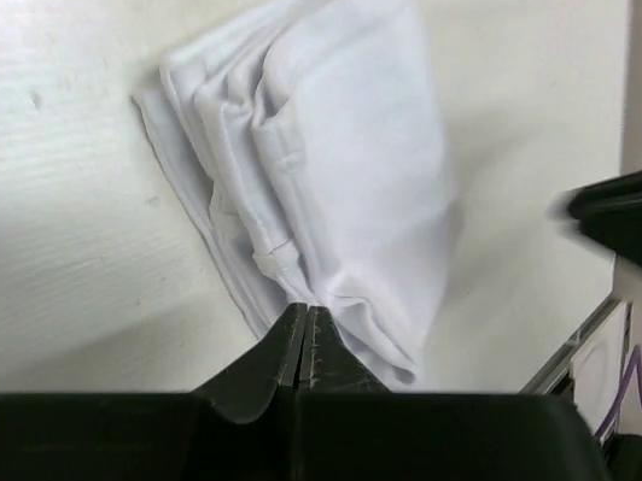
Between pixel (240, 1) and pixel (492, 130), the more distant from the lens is pixel (492, 130).
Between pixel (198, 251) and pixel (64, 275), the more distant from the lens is pixel (198, 251).
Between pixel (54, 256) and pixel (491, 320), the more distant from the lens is pixel (491, 320).
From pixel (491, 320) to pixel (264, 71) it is thirty-two centimetres.
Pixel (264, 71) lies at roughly nineteen centimetres from the camera.
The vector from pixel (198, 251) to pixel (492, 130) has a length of twenty-six centimetres.
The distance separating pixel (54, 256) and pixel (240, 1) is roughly thirteen centimetres.
